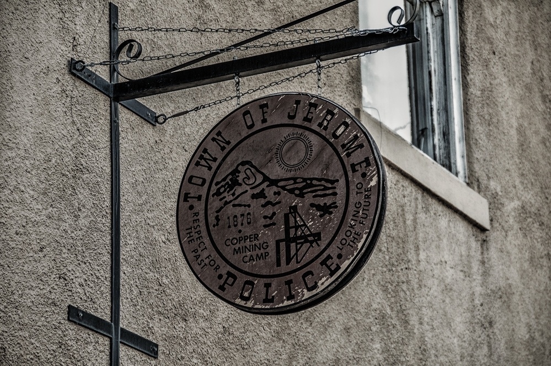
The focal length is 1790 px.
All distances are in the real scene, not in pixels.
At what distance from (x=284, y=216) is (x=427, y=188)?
574 centimetres

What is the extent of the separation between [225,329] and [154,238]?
81 centimetres

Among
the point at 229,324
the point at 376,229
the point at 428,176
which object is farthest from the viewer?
the point at 428,176

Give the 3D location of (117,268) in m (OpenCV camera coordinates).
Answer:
(-0.69, 0.38, 7.84)

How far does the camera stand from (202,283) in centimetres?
666

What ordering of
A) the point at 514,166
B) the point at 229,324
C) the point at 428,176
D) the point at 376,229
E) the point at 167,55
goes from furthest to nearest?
the point at 514,166
the point at 428,176
the point at 229,324
the point at 167,55
the point at 376,229

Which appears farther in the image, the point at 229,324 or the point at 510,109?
the point at 510,109

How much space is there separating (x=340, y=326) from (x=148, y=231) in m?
2.46

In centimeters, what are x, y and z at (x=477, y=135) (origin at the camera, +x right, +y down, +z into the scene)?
(158, -37, 1398)

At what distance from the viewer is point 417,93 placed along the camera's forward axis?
45.0ft

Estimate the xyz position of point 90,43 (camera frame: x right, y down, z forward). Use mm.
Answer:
(-832, -628, 8039)

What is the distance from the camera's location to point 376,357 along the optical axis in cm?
1097

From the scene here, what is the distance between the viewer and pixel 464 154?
1378 cm

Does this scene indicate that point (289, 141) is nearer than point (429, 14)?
Yes

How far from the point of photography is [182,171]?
888cm

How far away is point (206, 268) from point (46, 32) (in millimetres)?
1479

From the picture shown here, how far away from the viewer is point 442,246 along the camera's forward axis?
12.5 metres

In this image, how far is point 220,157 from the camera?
691cm

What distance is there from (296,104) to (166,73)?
44.0 inches

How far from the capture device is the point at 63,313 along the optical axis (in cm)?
721

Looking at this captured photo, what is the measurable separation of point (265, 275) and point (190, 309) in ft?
7.49

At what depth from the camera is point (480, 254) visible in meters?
13.2

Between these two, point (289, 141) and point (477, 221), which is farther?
point (477, 221)
